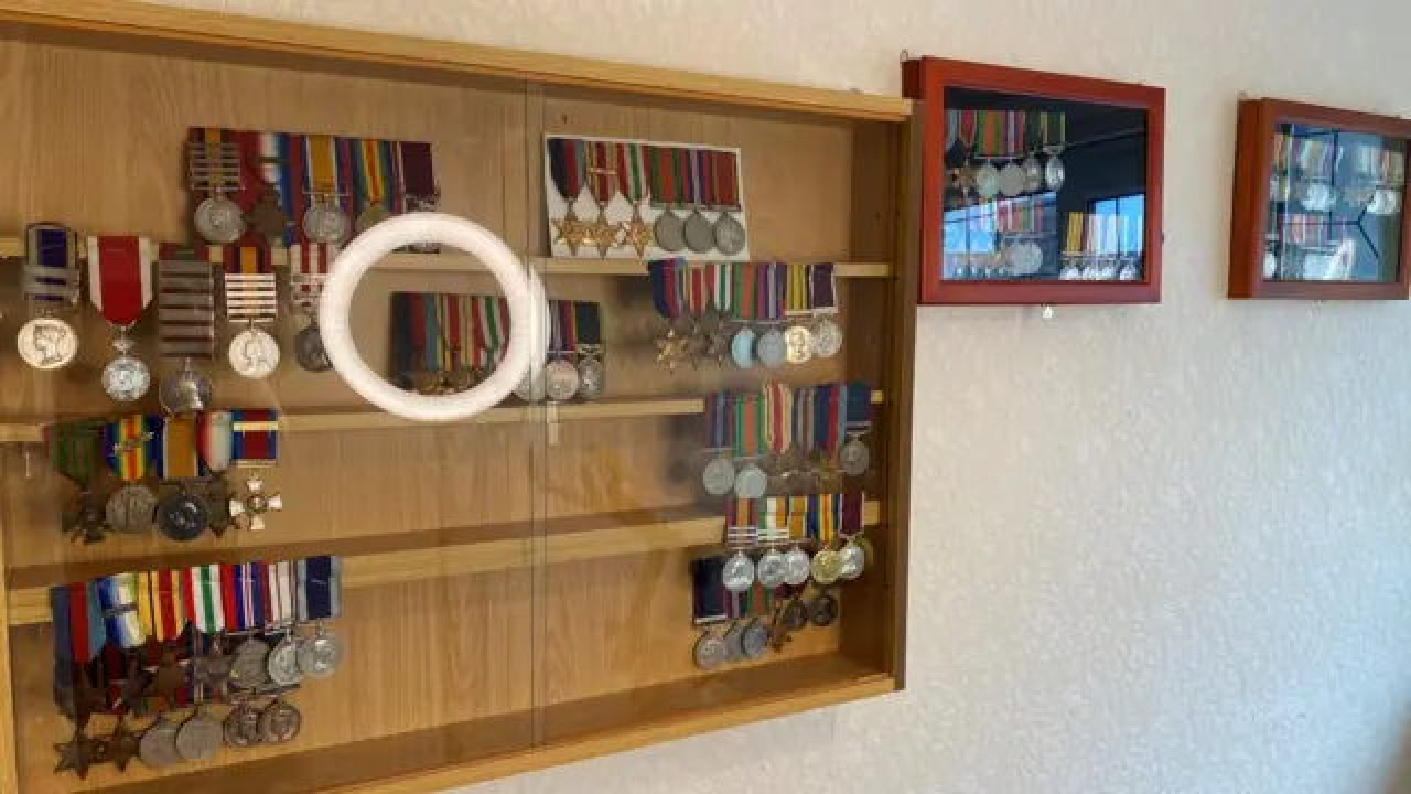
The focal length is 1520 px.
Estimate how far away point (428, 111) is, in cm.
104.9
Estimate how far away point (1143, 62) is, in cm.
141.3
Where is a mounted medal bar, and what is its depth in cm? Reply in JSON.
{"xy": [190, 660], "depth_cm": 100.4}
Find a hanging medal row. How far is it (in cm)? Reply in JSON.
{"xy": [175, 314], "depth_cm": 97.4}
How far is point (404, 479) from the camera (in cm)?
106.9
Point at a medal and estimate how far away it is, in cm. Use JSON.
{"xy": [122, 305], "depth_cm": 96.0}
